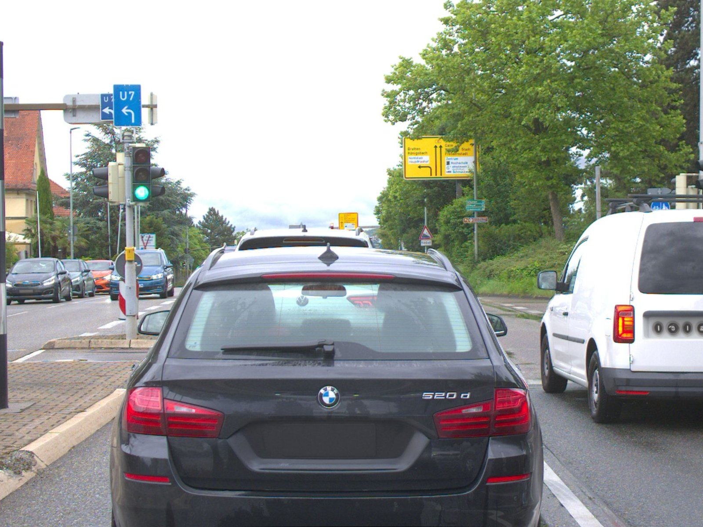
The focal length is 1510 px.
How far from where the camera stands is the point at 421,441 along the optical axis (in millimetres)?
5685

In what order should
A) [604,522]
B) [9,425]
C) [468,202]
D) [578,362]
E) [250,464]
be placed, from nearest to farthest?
[250,464]
[604,522]
[9,425]
[578,362]
[468,202]

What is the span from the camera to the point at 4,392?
12257mm

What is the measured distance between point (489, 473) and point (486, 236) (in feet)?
197

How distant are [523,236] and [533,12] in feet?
36.2

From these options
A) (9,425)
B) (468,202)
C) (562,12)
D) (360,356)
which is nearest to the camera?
(360,356)

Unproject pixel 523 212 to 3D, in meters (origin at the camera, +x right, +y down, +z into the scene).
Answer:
(7.39, -2.19, 64.63)

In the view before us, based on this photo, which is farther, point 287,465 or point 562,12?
point 562,12

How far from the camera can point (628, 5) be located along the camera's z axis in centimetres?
5149

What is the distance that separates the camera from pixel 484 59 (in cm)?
5380

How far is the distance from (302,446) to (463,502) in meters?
0.63

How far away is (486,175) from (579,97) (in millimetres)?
17568

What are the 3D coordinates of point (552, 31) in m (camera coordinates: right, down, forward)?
(7.05, -8.11, 52.84)

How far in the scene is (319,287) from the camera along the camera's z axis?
19.8 ft

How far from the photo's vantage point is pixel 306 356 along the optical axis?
6.42 m

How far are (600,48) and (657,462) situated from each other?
4378cm

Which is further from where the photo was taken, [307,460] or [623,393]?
[623,393]

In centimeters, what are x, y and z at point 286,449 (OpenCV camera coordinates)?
(-24, 69, 567)

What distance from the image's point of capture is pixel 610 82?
52799mm

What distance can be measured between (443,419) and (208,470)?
0.89 m

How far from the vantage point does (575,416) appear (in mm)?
13155

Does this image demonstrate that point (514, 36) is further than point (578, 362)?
Yes

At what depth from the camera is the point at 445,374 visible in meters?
5.71
